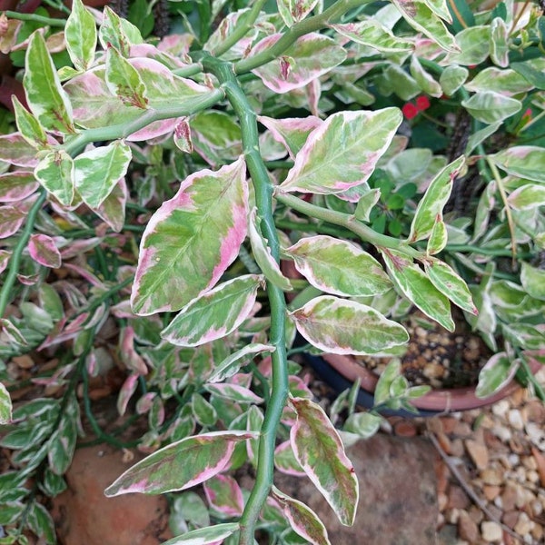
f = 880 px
Along the camera's viewing axis, the terracotta pot is 1.049 m out.
The stone slab near (382, 493) is at a depth of 1.048 m.
The stone slab near (382, 493) and the terracotta pot near (431, 396) sit about 0.129 m from each other.
In this image, the depth of the surface at (450, 292) is roughly 0.682 m.
The estimated depth of the surface at (206, 460) from the camera is 0.687 m.
The straight-line distance between the surface at (219, 321) and the surface at (450, 292) is 0.181 m.
